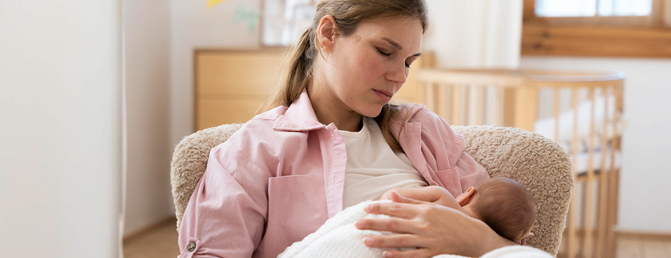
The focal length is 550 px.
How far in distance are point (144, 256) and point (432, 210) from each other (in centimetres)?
207

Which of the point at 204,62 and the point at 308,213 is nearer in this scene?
the point at 308,213

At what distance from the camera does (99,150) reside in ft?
7.00

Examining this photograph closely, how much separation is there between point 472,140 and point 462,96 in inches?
70.7

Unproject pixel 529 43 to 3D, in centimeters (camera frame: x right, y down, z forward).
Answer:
(113, -50, 317)

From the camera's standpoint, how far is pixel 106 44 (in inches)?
83.4

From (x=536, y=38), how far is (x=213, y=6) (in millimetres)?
1903

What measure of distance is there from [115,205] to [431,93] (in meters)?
1.44

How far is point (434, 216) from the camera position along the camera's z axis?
963 mm

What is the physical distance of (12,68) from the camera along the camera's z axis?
62.6 inches

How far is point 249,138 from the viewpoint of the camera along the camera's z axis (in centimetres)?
111

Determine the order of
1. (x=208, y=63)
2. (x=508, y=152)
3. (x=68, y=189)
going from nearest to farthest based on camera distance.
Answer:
(x=508, y=152)
(x=68, y=189)
(x=208, y=63)

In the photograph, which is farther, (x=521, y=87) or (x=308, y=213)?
(x=521, y=87)

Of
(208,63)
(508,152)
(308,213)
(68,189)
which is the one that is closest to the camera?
(308,213)

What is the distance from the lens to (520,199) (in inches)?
42.2

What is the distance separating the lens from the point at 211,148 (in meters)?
1.21

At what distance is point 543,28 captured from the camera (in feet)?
10.3

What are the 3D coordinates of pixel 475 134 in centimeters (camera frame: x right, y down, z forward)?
(35, 1, 137)

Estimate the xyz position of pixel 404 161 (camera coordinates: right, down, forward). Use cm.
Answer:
(15, 7, 123)

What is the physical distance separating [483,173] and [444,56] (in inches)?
76.2

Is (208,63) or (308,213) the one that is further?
(208,63)

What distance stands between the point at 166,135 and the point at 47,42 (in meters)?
1.55

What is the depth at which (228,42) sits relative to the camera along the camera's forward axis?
3291 mm
